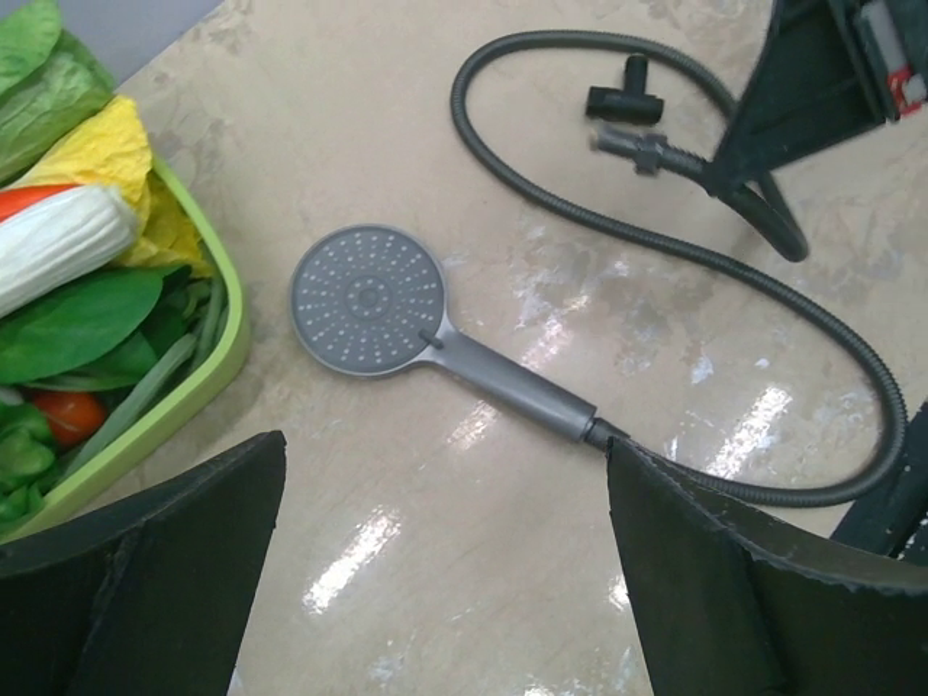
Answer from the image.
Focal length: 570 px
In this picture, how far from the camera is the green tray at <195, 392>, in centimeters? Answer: 36.7 cm
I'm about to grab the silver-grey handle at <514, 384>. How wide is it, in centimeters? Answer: 3.0 cm
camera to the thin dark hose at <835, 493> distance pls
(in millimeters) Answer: 397 mm
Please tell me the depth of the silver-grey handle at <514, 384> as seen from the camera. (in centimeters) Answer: 40.6 cm
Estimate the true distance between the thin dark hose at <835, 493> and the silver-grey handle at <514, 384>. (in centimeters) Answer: 24.1 cm
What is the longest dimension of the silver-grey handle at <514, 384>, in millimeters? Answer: 126 mm
